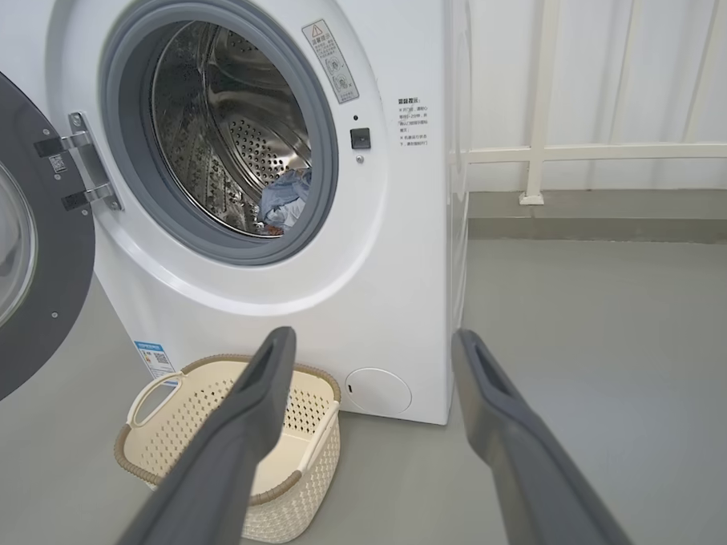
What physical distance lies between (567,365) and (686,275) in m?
0.471

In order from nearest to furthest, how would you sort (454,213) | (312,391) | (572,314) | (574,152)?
(454,213) → (312,391) → (572,314) → (574,152)

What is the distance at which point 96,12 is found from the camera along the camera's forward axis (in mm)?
426

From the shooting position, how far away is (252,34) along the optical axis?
1.287 feet

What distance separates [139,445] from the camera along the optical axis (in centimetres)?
53.0

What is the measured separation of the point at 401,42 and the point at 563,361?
61.7 cm

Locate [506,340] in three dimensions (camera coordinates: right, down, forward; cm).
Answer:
(28.3, 13.5, 79.0)

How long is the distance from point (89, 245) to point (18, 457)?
1.479 ft

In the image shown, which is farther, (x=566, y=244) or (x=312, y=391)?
(x=566, y=244)

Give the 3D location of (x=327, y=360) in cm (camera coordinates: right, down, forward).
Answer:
(-5.4, 13.1, 59.0)

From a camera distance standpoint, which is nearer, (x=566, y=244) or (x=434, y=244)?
(x=434, y=244)

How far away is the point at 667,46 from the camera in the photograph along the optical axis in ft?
3.120

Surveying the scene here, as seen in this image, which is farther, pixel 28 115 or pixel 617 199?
pixel 617 199

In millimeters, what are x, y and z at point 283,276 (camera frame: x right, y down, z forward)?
(-113, 5, 554)

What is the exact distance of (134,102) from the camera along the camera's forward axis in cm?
50.4

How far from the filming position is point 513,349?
0.764 m

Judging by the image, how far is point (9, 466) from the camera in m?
0.651

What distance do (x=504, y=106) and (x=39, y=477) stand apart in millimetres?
1304

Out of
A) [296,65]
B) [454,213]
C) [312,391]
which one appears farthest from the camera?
[312,391]

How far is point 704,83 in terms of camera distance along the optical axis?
3.131ft

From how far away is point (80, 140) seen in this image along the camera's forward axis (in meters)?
0.506

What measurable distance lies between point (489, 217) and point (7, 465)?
1194 millimetres

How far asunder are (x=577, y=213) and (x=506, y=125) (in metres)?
0.316
